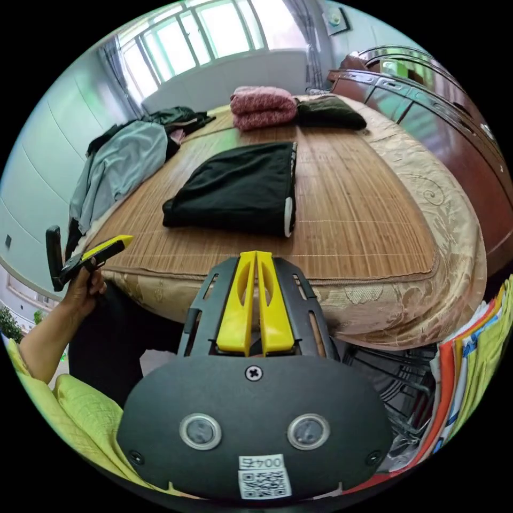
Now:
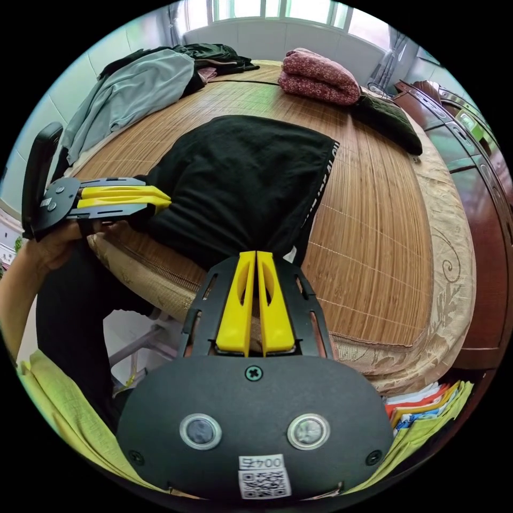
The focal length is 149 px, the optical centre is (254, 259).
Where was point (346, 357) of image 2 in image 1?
[365, 298]
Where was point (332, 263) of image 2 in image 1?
[315, 228]
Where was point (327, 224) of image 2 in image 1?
[301, 206]
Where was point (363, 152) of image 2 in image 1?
[315, 149]
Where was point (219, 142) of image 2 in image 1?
[208, 181]
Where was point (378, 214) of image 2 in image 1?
[341, 184]
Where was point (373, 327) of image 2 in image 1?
[377, 263]
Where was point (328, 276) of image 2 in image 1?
[315, 237]
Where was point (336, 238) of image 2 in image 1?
[312, 212]
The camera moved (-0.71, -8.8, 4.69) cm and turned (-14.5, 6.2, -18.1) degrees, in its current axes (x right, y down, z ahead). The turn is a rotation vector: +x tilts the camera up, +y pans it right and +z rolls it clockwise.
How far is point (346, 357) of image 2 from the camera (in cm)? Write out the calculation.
Same point in image 1: (365, 298)
Lens distortion: too large to triangulate
Depth ~ 16.3 cm
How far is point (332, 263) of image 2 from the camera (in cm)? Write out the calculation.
Same point in image 1: (315, 228)
Lens distortion: too large to triangulate
Depth ~ 19.3 cm
